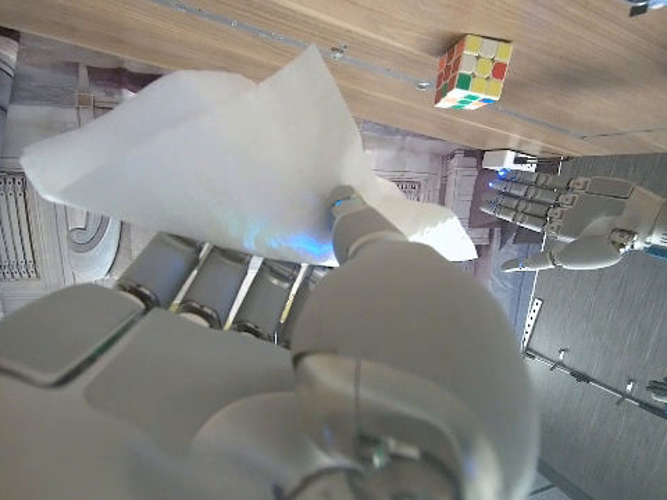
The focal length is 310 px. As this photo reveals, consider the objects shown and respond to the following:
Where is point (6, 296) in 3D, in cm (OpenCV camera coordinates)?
(-64.4, 8.4, 53.1)

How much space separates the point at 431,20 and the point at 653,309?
2.158m

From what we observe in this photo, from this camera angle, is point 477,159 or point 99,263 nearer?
point 99,263

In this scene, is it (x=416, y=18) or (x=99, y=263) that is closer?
(x=416, y=18)

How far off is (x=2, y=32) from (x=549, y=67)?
860mm

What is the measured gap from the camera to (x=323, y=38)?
43.4cm

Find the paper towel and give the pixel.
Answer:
[225,175]

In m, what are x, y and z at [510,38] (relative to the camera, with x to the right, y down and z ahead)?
(0.208, -0.234, 0.406)

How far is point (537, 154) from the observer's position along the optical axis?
1067 mm

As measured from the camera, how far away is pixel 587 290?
204.0cm

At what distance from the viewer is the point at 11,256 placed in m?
0.520

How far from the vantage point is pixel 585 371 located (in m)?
2.051

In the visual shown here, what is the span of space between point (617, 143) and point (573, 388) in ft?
5.942

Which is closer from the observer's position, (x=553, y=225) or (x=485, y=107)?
(x=553, y=225)

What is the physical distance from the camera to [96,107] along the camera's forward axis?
0.557 meters

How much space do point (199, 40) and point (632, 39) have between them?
0.549 meters

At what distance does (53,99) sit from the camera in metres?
0.525

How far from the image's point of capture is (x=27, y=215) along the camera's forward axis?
0.521 metres
